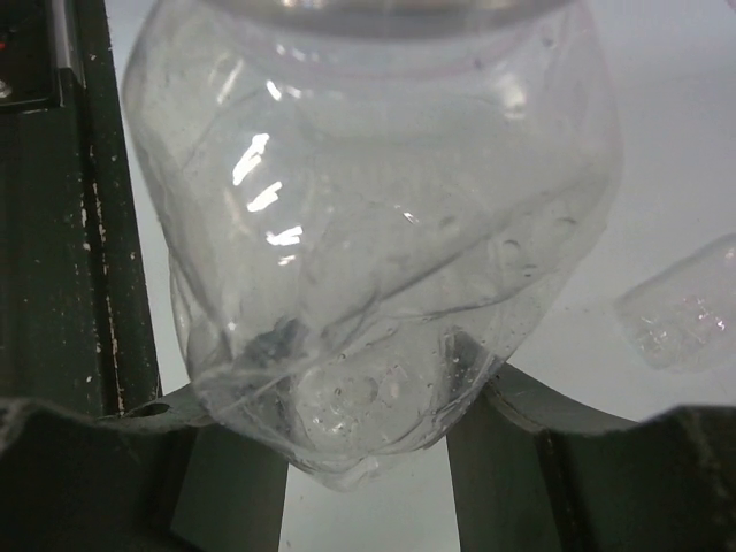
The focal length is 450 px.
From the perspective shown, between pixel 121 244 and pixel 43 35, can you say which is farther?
pixel 43 35

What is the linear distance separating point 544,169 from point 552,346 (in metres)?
0.290

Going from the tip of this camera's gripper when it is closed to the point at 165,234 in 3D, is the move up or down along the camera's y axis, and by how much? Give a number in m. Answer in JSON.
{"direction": "up", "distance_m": 0.051}

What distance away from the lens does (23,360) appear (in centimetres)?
28.0

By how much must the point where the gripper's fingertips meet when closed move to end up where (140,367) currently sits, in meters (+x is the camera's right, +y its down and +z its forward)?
(-0.151, 0.041, 0.144)

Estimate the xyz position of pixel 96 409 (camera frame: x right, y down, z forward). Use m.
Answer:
(-0.172, 0.081, 0.275)

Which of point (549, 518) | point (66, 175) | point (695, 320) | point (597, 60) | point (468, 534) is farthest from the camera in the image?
point (597, 60)

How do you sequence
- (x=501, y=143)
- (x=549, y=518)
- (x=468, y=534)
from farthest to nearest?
(x=501, y=143) > (x=468, y=534) > (x=549, y=518)

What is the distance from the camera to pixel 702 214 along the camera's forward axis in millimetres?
408

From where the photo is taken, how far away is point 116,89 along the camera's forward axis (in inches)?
14.98

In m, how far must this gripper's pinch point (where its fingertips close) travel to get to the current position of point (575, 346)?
0.246

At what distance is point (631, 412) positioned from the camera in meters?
0.323

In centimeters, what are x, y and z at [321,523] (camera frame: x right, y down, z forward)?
(-3.1, 14.8, 26.9)

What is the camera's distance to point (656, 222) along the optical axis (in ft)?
1.303

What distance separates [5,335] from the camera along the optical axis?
284 millimetres

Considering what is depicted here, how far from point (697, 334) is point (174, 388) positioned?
39.4cm

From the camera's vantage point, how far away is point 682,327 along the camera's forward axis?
35.6cm

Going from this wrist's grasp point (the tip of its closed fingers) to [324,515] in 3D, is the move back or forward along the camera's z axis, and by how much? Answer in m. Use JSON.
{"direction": "forward", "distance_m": 0.122}

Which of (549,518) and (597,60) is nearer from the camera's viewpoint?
(549,518)

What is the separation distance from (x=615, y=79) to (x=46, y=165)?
0.534 metres

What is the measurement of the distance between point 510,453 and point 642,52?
1.896 ft

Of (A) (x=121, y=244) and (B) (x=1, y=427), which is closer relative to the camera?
(B) (x=1, y=427)

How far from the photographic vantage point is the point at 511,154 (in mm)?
550

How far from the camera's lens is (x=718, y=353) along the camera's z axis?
0.351 meters

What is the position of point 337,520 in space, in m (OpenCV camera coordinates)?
(-0.022, 0.146, 0.271)

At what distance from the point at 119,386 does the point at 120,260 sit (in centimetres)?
9.1

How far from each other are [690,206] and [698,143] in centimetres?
8.5
